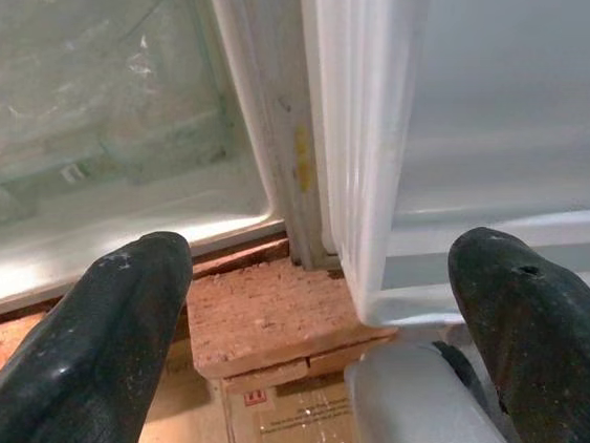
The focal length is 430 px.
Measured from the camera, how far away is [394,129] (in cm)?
14.4

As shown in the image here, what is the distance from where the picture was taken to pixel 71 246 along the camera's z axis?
41.3cm

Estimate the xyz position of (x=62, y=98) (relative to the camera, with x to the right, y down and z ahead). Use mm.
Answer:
(-191, -101, 352)

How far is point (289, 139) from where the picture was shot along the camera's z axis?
0.853 ft

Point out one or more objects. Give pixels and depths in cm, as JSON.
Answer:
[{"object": "flattened brown cardboard box", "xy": [284, 425], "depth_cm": 51.6}, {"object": "reddish brick block", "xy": [267, 319], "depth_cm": 39.5}]

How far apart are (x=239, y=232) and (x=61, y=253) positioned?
0.175 metres

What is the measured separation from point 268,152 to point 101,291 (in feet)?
0.711

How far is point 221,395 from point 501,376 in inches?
20.55

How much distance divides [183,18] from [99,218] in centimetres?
21.2

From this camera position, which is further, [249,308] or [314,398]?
[314,398]

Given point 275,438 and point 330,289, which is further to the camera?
point 275,438

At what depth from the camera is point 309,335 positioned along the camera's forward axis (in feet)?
1.257

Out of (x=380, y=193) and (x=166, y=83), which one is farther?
(x=166, y=83)

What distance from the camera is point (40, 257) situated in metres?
0.411

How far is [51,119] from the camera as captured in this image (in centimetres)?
36.7

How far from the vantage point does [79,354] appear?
2.26 inches

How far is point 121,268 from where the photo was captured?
0.073m

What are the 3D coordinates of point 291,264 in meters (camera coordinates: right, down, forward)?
(-0.004, 0.042, 0.421)
